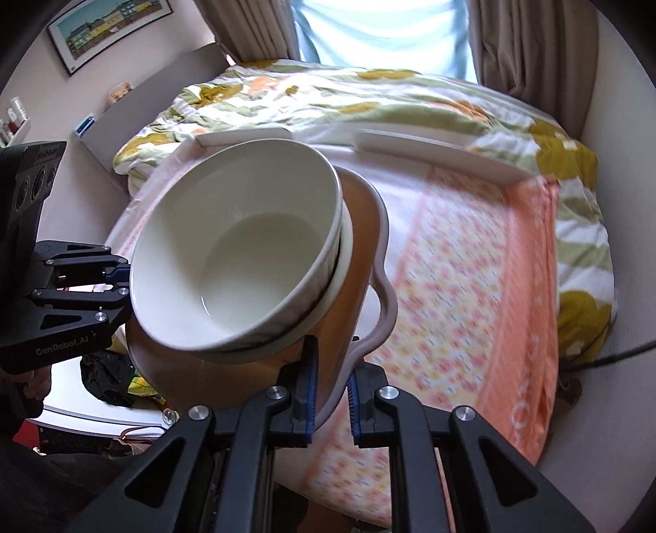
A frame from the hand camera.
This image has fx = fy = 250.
- measured depth of the surface at (472, 186): 10.2 inches
- nearer to lens (the surface at (168, 235) / the surface at (500, 184)): the surface at (168, 235)
- front-most of the surface at (463, 104), the surface at (167, 258): the surface at (167, 258)
